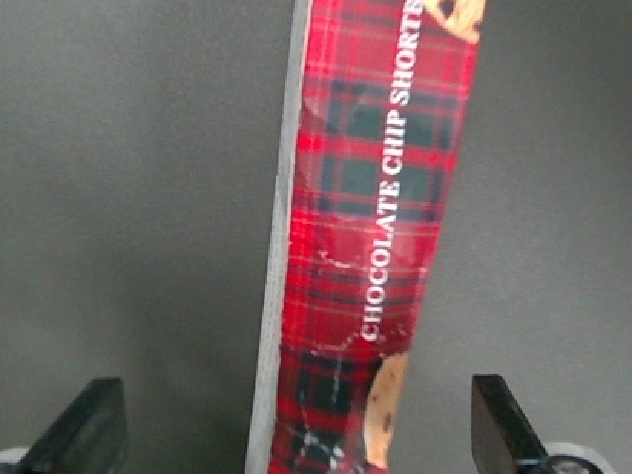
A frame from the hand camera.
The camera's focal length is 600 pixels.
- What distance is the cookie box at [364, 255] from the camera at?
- 0.131 metres.
